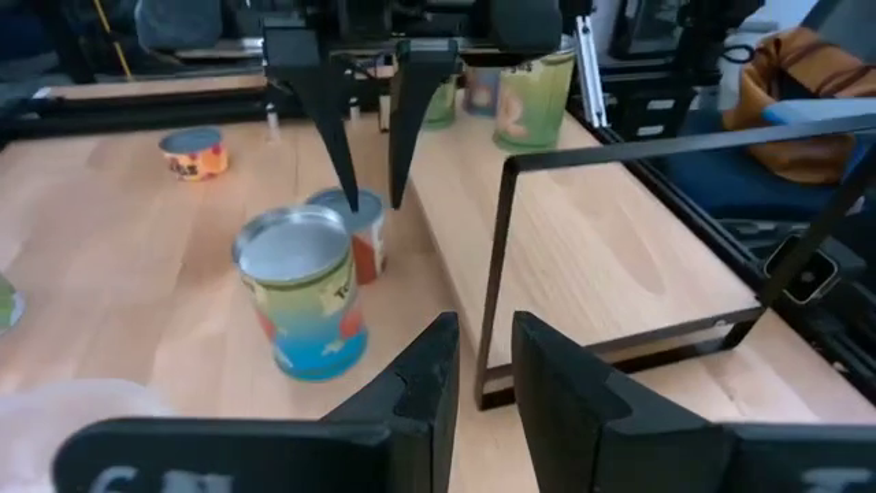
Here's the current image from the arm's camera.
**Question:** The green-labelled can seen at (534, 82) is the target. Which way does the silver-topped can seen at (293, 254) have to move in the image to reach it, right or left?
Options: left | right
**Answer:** right

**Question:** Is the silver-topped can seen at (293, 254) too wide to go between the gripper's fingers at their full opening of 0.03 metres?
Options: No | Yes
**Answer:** Yes

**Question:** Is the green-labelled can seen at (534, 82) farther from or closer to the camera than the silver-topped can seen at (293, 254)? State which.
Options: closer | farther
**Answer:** farther

